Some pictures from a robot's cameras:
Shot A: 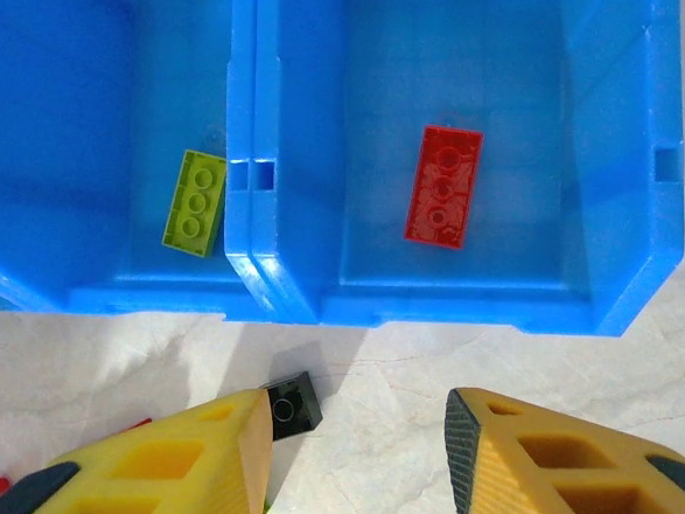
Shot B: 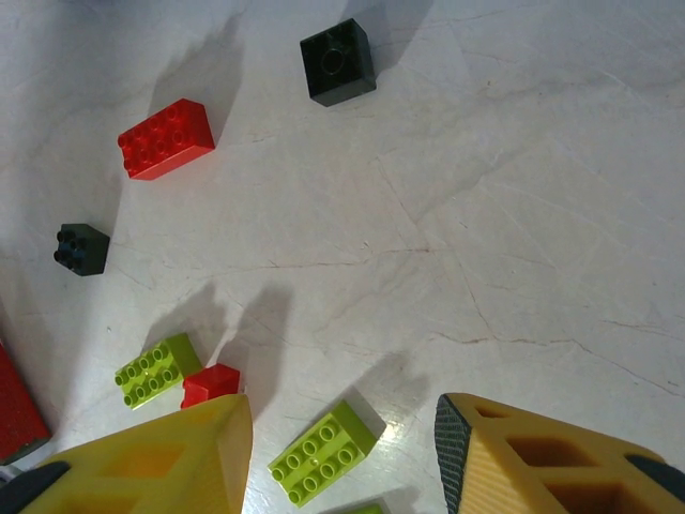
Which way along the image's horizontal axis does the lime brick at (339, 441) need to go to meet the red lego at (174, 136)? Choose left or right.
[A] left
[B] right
A
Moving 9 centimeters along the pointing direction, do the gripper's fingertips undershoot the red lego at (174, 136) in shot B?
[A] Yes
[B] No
A
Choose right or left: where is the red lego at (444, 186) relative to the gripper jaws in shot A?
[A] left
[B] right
B
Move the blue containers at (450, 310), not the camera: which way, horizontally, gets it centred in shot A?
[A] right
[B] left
B
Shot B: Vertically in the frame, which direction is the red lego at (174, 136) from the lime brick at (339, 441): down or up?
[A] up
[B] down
A
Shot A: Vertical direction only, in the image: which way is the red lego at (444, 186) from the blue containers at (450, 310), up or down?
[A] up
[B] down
A
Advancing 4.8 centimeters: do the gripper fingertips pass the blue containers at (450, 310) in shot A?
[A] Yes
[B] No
B
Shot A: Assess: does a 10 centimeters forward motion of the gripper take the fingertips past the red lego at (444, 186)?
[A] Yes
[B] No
B
